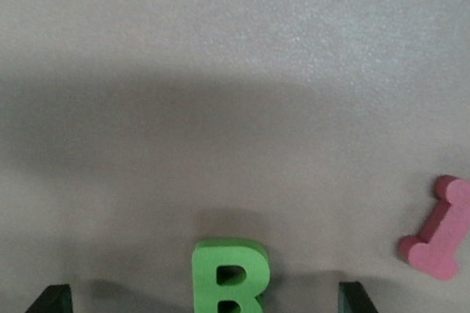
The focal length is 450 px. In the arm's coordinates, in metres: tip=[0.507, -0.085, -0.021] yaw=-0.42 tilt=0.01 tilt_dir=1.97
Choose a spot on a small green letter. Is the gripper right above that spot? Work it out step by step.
Small green letter: at (229, 265)
Spot straight below the gripper: (206, 291)
Error right in the image ≈ 0.009 m
Error up in the image ≈ 0.015 m
Image right, in the arm's axes = (cos(yaw), sin(yaw)) = (cos(-0.42), sin(-0.42)) = (0.913, -0.408)
Image up, in the arm's axes = (-sin(yaw), cos(yaw)) = (0.408, 0.913)
Move = error right × image right + error up × image up = 0.009 × (0.913, -0.408) + 0.015 × (0.408, 0.913) = (0.014, 0.010) m
Goal = tip + move = (0.507, -0.085) + (0.014, 0.010) = (0.521, -0.075) m
Length of the move = √(0.014² + 0.010²) = 0.017 m
Lined up (within 0.02 m)? 0.017 < 0.02, so yes
